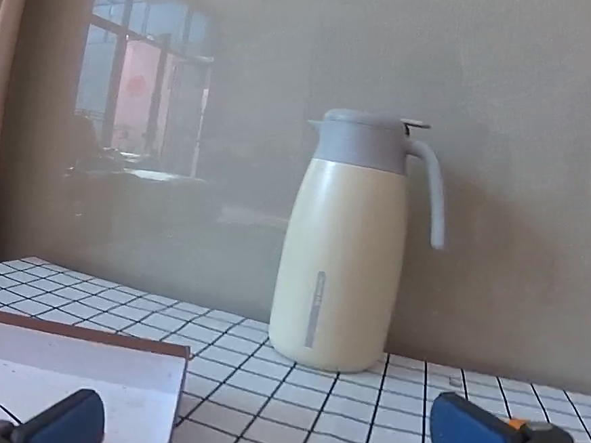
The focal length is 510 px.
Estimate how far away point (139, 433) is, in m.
0.359
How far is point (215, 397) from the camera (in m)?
0.443
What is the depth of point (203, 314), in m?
0.657
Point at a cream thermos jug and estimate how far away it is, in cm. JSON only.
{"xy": [339, 272], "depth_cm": 51.4}
